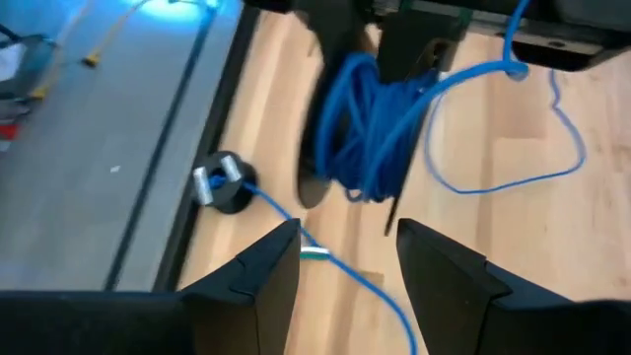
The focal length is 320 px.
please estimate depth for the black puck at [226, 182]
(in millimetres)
Approximately 350 millimetres.

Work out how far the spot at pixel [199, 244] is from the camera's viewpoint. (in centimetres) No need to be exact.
I'd estimate 37 centimetres.

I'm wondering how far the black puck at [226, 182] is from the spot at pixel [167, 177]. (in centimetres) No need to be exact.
142 centimetres or so.

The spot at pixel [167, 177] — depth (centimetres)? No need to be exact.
161 centimetres.

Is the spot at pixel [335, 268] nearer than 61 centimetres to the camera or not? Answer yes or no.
yes

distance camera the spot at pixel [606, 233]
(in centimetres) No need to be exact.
I'd say 24 centimetres.

